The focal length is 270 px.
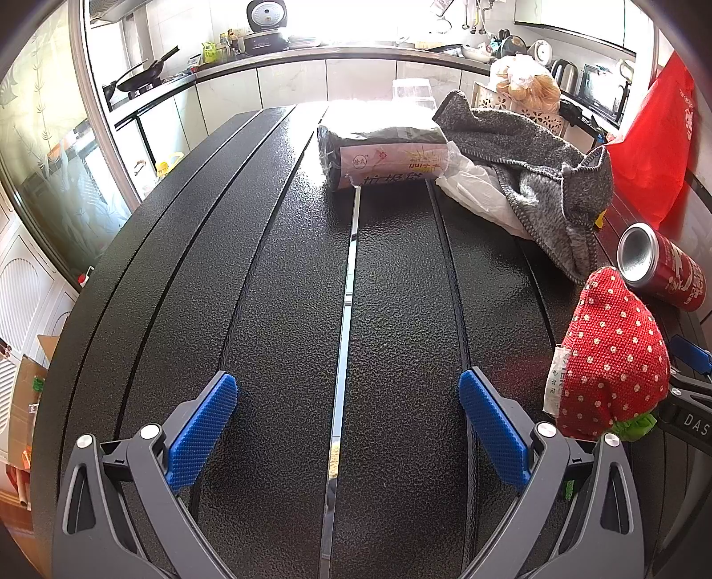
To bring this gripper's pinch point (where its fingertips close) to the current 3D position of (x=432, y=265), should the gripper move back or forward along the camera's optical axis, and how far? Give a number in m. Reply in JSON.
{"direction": "forward", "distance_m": 0.027}

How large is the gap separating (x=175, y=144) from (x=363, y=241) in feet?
4.980

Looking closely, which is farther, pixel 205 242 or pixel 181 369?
pixel 205 242

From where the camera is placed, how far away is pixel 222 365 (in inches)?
4.80

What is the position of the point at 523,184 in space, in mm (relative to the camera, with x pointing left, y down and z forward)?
(-136, -90, 167)

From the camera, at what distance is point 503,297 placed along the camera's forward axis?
14.3 cm

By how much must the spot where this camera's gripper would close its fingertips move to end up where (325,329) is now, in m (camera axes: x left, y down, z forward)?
(0.011, -0.020, 0.003)

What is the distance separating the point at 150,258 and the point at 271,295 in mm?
116

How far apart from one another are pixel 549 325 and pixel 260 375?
0.534 feet

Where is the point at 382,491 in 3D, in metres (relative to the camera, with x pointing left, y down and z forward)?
(-0.013, 0.077, 0.090)

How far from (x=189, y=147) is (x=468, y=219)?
1.667 meters

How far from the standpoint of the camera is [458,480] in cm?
9.0

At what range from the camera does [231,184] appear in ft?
0.726

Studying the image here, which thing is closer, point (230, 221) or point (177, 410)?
point (177, 410)

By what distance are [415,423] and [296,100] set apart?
1.728m

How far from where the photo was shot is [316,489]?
0.090 metres

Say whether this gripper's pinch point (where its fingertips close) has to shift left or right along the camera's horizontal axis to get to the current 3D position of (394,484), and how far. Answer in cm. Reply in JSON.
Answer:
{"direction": "right", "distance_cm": 1.8}

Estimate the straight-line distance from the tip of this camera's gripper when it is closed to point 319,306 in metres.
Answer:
0.037

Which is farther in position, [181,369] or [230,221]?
[230,221]

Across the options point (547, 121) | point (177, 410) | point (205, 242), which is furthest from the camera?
point (547, 121)

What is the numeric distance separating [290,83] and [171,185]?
4.807ft

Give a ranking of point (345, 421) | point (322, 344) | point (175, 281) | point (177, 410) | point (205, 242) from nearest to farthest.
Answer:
point (177, 410) → point (345, 421) → point (322, 344) → point (175, 281) → point (205, 242)

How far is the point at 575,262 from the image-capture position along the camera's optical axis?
142mm

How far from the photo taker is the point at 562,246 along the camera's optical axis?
145 millimetres

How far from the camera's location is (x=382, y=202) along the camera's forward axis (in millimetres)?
195

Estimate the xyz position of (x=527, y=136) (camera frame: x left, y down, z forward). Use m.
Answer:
(-0.170, -0.156, 0.185)

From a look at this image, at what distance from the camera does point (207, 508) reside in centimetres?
8.1
